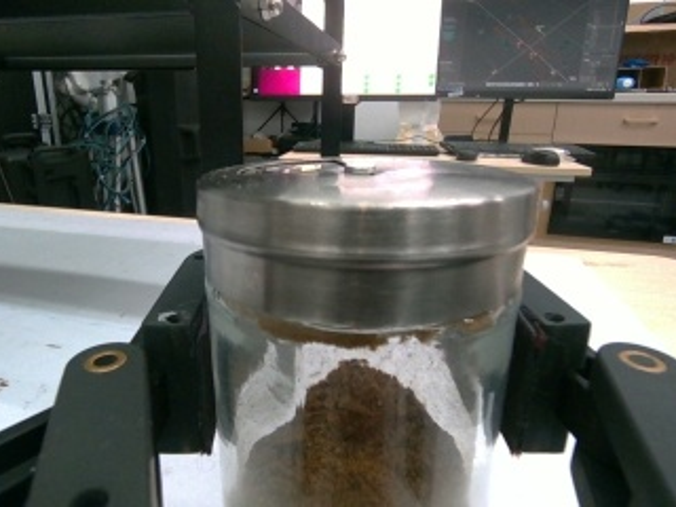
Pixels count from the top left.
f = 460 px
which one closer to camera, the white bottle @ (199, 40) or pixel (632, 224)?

White bottle not visible.

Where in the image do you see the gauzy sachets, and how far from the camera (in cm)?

Not in frame.

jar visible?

Yes.

